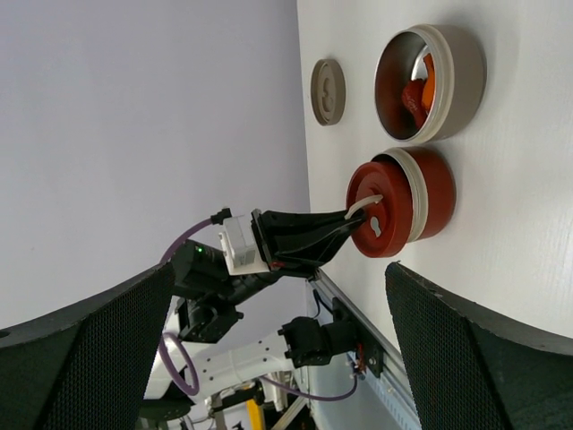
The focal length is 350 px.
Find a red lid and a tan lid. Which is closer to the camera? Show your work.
Red lid: pixel (382, 176), depth ≈ 39.0 cm
Tan lid: pixel (327, 81), depth ≈ 63.3 cm
Depths: 39.0 < 63.3
Answer: red lid
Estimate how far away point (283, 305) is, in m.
1.001
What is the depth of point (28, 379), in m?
0.064
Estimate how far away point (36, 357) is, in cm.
6.6
